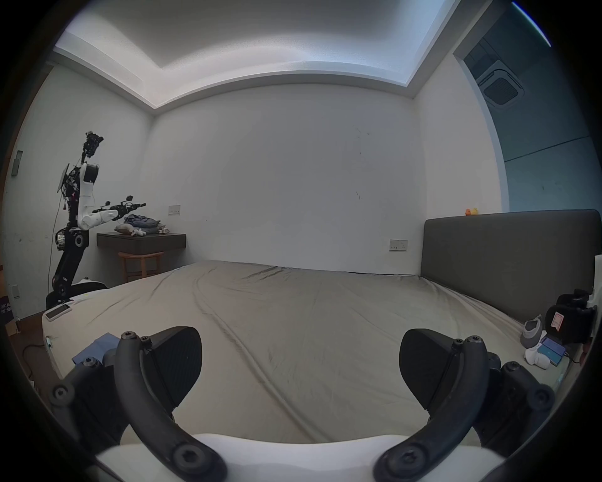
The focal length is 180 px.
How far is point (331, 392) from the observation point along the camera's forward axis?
29.2cm

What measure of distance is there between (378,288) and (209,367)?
98.9cm

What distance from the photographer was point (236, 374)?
1.050 feet

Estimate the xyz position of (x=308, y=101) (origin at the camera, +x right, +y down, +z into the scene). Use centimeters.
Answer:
(7.4, -135.0, 138.0)

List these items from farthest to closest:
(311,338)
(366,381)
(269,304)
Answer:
(269,304)
(311,338)
(366,381)

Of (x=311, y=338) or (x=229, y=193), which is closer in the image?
(x=311, y=338)

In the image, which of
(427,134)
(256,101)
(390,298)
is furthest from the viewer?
(256,101)

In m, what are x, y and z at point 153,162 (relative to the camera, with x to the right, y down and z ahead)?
(-1.794, -0.966, 1.528)

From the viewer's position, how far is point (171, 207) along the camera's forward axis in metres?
1.54

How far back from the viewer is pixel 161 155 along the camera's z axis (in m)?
1.51

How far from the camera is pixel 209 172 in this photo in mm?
1486

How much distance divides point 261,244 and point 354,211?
2.701 ft

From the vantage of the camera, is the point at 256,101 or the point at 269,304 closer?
the point at 269,304

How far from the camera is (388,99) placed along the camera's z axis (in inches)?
51.49

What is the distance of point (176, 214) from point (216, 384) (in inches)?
69.90

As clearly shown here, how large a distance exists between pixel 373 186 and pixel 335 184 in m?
0.33

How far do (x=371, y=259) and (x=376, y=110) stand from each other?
1435 mm

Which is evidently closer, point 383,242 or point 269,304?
point 269,304

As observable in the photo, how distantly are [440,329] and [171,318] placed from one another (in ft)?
3.27

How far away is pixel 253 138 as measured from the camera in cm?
143.7

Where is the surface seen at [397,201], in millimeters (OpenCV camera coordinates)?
(830, -345, 1380)

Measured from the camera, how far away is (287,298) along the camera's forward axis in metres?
0.84

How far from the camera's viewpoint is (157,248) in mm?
1181
